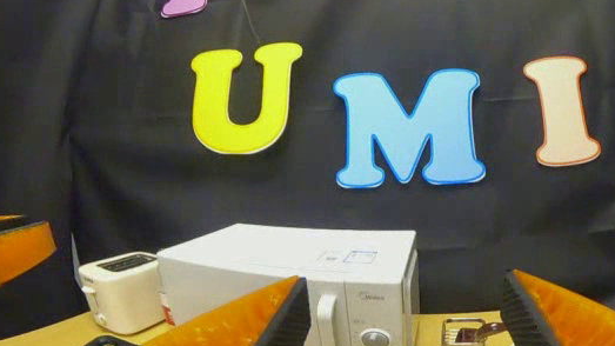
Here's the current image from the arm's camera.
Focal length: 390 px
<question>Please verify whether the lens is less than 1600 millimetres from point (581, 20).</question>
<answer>yes</answer>
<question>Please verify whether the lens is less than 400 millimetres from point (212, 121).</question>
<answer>no</answer>
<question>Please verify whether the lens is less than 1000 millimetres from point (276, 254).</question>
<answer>yes</answer>
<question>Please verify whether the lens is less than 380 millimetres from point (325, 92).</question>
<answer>no</answer>
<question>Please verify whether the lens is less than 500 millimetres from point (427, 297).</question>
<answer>no</answer>
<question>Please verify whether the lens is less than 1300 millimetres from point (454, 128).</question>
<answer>yes</answer>
